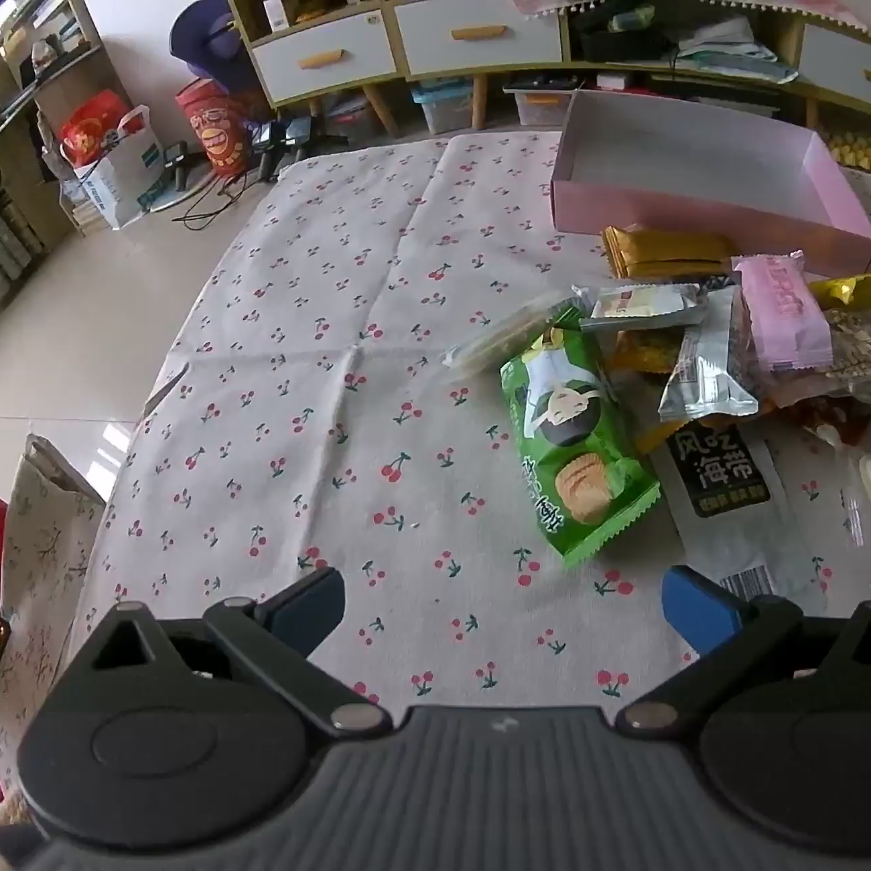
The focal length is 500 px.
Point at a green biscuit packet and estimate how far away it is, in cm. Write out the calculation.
Location: (587, 488)
Edge pixels: (522, 459), (617, 415)
Size in the image = sqrt((617 - 522)^2 + (459 - 415)^2) = 105 px
True size: about 4.6 cm
Distance from the camera = focal length * true size / size in the image = 500 * 4.6 / 105 = 21.9 cm
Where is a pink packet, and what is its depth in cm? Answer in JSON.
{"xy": [792, 333], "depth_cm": 20.1}
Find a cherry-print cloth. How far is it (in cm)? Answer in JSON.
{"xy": [307, 437], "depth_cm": 27.8}
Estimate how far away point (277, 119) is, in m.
1.014
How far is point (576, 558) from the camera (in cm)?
21.2
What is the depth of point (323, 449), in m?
0.272
